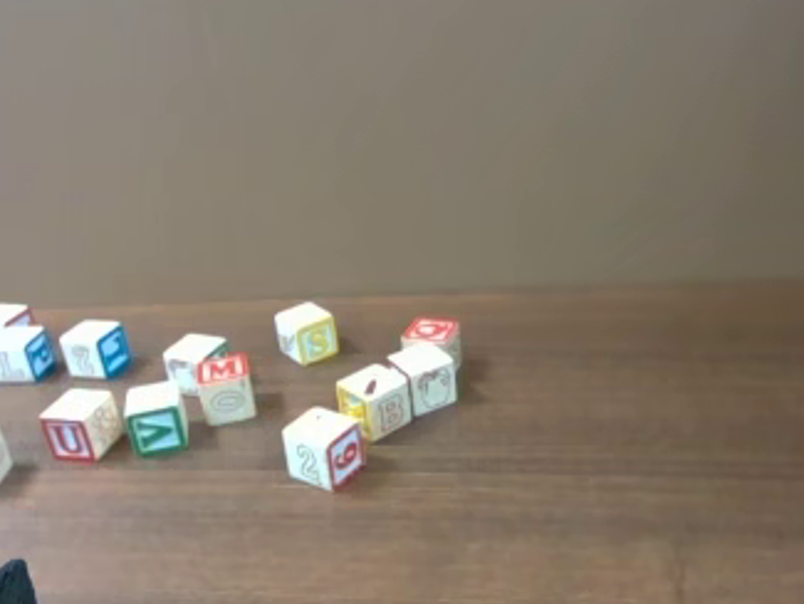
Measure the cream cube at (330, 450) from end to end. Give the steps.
Actual size ≈ 4.6 cm
Opposite edges: (282, 435), (364, 462)
Size in pixels = √((364 - 282)² + (462 - 435)²) = 86 px
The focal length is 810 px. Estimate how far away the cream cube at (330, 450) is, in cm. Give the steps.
Depth = focal length · actual size / size in pixels = 810 · 4.6 / 86 = 43.3 cm
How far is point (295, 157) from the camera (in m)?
0.608
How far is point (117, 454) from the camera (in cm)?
47.0
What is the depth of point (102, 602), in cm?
36.2
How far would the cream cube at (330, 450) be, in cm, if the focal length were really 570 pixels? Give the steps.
Depth = focal length · actual size / size in pixels = 570 · 4.6 / 86 = 30.5 cm
